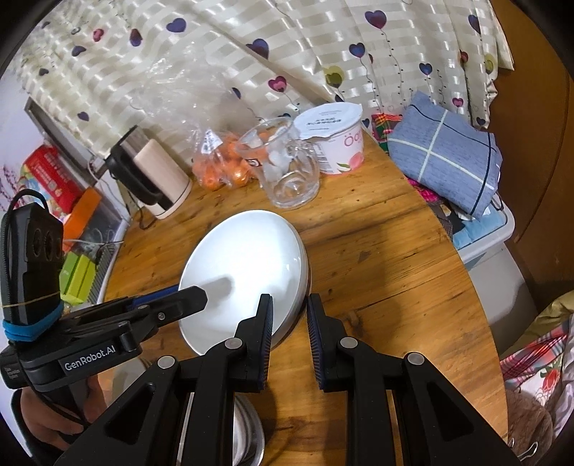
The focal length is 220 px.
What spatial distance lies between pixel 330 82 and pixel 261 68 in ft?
0.64

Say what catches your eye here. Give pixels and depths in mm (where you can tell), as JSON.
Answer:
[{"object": "steel bowl", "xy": [251, 437]}, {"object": "folded blue cloth", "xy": [445, 158], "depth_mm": 423}, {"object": "yogurt tub", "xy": [334, 140], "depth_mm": 270}]

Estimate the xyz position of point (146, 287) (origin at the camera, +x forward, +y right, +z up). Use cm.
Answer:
(39.0, -29.5, -9.3)

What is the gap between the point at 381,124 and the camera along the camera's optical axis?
58.4cm

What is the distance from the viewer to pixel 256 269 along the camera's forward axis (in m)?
0.18

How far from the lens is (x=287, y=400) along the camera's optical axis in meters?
0.18

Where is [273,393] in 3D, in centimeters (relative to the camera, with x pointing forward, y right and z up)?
(19.5, -1.4, -15.9)

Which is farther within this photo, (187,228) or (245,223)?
(187,228)

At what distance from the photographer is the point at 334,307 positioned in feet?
0.73

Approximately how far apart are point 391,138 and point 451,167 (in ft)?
0.62

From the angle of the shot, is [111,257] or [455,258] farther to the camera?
[111,257]

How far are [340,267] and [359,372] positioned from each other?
0.19 m

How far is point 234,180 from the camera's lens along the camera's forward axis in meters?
0.41

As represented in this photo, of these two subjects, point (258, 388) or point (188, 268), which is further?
point (188, 268)

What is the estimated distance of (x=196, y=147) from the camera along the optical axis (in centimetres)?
40.2

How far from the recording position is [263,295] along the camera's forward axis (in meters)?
0.12

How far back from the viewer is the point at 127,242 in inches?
22.38

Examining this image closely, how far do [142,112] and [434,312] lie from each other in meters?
0.70
